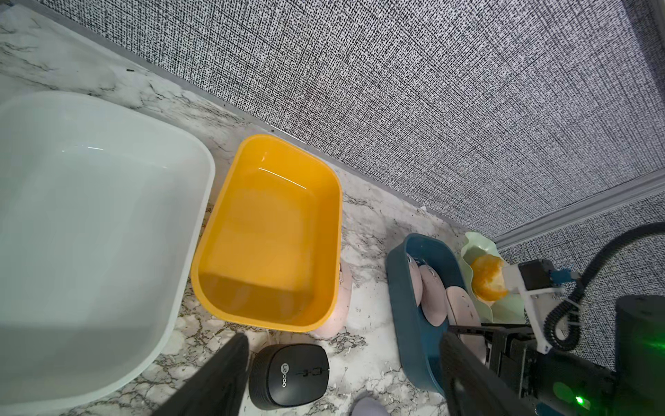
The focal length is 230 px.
Question: how far to the white mouse at x=435, y=301 from the fingertips
Answer: 36.9 centimetres

Question: Compute the lateral displacement of the yellow tub at x=266, y=257 from the center of the fingertips.
Answer: left: 10.0 centimetres

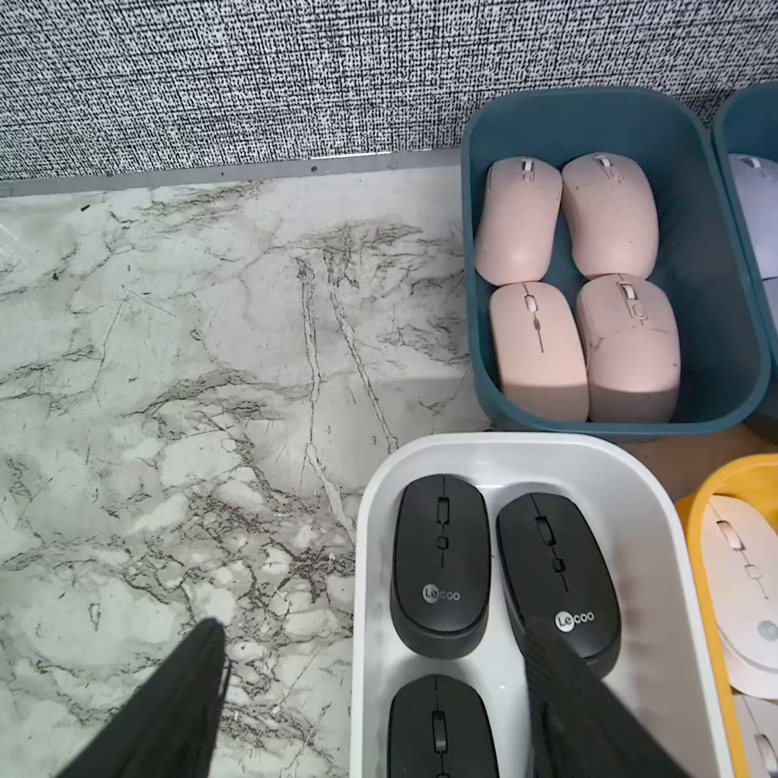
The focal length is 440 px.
Question: how far to the white mouse at x=769, y=619 from the fingertips
Answer: 25.7 centimetres

Question: Compute the lateral displacement of the black mouse at x=439, y=586 from the center of the fingertips.
Answer: right: 4.2 centimetres

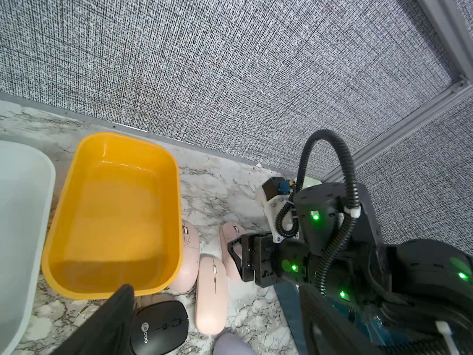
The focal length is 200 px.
Question: how far to the yellow tub at x=113, y=243 from the fingertips
Answer: 26.6 centimetres

Question: Compute the lateral displacement of the black mouse at x=160, y=326 from the center of the fingertips.
Answer: left: 6.9 centimetres

